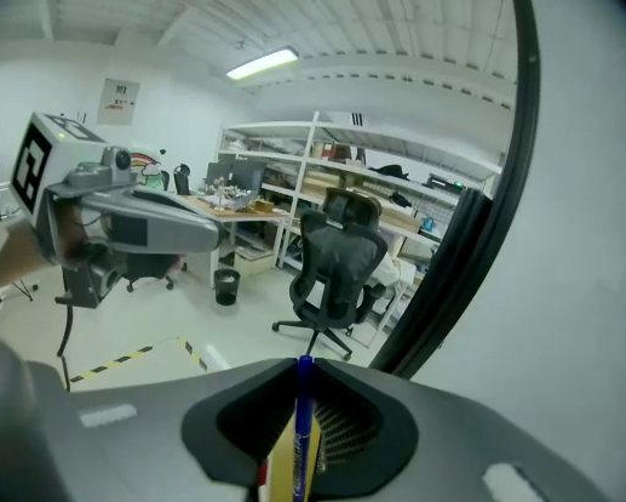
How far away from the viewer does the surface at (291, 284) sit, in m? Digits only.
1.24
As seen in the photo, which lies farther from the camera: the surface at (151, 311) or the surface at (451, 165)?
surface at (451, 165)
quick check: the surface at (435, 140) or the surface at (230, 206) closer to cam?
surface at (230, 206)
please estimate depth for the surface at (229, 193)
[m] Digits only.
2.04
